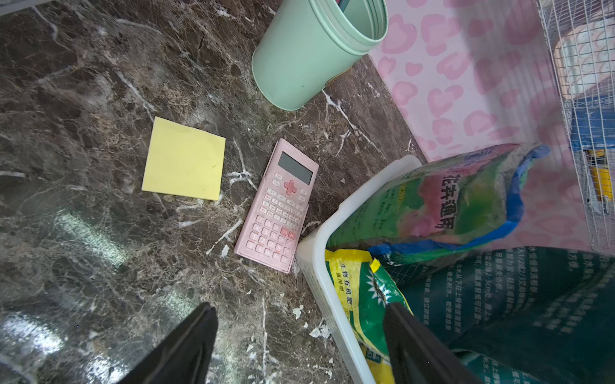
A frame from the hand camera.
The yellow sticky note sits 24.1 centimeters from the camera.
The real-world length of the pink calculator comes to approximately 15.9 centimeters.
